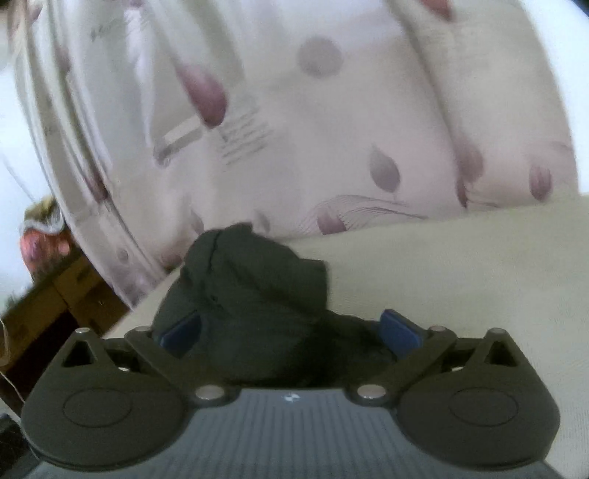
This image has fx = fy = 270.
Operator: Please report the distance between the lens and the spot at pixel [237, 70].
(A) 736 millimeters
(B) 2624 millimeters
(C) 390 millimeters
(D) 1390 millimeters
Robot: (C)
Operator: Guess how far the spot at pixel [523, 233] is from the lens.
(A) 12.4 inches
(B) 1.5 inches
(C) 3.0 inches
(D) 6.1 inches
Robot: (A)
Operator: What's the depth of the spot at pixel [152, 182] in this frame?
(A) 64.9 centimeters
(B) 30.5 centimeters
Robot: (A)
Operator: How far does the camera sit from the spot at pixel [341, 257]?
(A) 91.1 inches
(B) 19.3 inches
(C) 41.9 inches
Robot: (B)
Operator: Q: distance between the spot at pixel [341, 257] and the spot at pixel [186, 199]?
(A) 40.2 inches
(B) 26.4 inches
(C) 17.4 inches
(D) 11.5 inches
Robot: (C)
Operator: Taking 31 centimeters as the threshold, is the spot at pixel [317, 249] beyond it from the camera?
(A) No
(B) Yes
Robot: (B)
